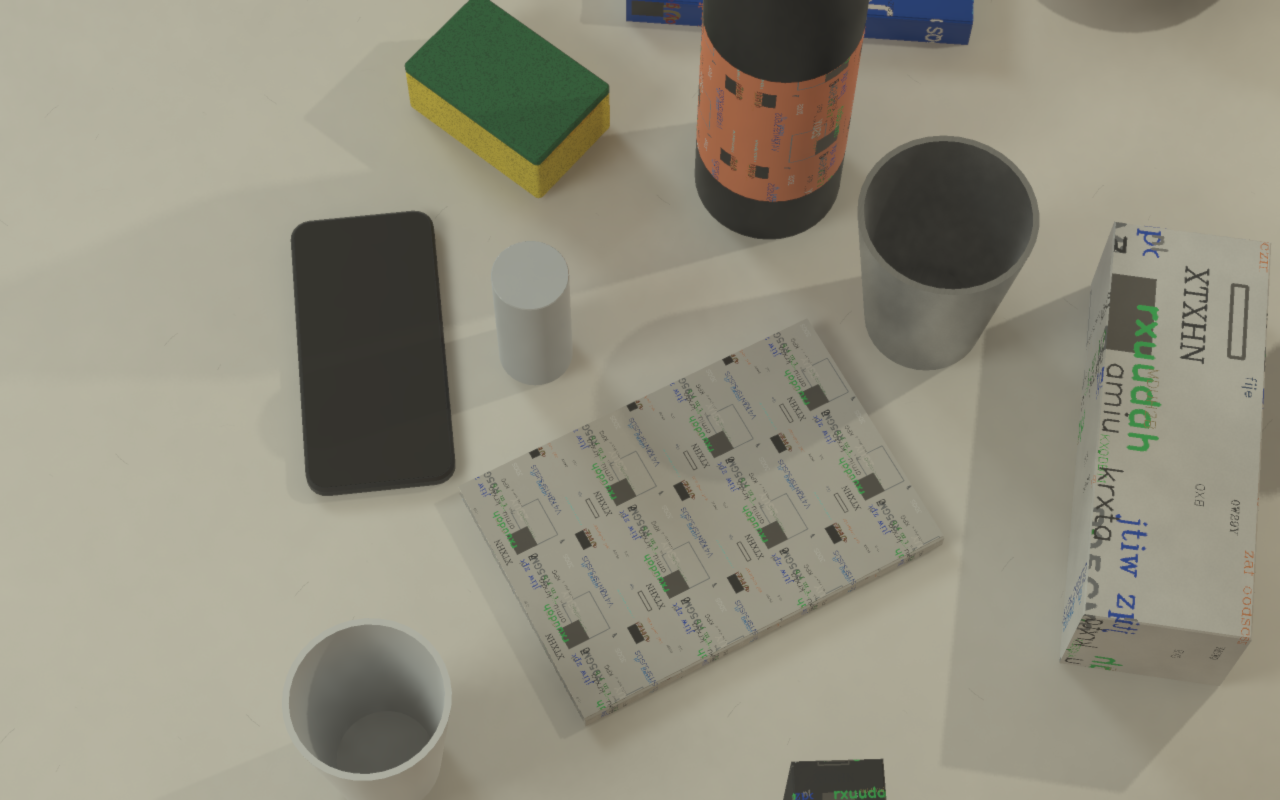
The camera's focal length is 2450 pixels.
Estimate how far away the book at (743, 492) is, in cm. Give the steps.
Real size ≈ 19.5 cm
Opposite edges: (521, 606), (874, 426)
Apparent size = √((874 − 521)² + (606 − 426)²) = 396 px
Distance from the camera = focal length × real size ÷ apparent size = 2450 × 19.5 ÷ 396 = 120.6 cm
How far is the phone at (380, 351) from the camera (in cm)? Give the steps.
Real size ≈ 7.3 cm
Opposite edges: (298, 359), (444, 346)
Apparent size = √((444 − 298)² + (359 − 346)²) = 147 px
Distance from the camera = focal length × real size ÷ apparent size = 2450 × 7.3 ÷ 147 = 121.7 cm
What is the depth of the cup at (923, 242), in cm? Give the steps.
Real size ≈ 8.1 cm
Opposite edges: (858, 203), (1006, 293)
Apparent size = √((1006 − 858)² + (293 − 203)²) = 173 px
Distance from the camera = focal length × real size ÷ apparent size = 2450 × 8.1 ÷ 173 = 114.7 cm
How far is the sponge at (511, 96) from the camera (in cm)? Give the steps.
Real size ≈ 9.8 cm
Opposite edges: (431, 38), (585, 150)
Apparent size = √((585 − 431)² + (150 − 38)²) = 190 px
Distance from the camera = focal length × real size ÷ apparent size = 2450 × 9.8 ÷ 190 = 126.4 cm
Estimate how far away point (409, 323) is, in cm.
123.0
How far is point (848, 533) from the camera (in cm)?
118.2
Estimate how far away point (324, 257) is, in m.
1.25
